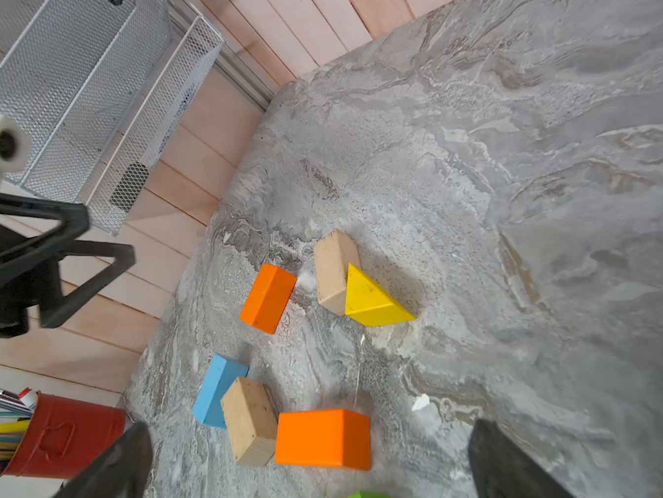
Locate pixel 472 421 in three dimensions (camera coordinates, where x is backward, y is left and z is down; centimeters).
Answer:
(-18.5, -7.6, 8.7)

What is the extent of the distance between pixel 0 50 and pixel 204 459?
53.5 centimetres

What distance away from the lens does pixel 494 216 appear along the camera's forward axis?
0.229 m

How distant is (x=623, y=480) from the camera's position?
141 mm

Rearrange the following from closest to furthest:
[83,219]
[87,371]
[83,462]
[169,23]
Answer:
[83,219] < [83,462] < [169,23] < [87,371]

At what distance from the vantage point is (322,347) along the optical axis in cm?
28.0

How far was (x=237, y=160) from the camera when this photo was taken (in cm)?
66.1

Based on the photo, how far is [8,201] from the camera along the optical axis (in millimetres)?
166

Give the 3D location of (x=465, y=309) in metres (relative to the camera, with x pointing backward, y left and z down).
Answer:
(-0.214, -0.083, 0.035)

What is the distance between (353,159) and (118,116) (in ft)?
1.242

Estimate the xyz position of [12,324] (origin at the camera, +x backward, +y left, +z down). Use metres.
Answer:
(-0.194, 0.199, 0.044)

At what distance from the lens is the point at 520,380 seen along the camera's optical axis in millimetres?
178

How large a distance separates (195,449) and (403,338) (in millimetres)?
255

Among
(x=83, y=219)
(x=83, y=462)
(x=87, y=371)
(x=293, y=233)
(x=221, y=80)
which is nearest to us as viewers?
(x=83, y=219)

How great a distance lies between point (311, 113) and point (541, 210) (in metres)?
0.369

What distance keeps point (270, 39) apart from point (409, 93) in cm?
33.5

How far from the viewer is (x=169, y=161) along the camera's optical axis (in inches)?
22.84

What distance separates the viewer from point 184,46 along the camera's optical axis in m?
0.489

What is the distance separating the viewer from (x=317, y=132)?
45.7 cm

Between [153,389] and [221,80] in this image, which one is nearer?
[153,389]

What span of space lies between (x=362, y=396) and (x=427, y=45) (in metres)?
0.344

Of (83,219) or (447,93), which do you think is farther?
(447,93)

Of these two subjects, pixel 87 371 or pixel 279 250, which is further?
pixel 87 371
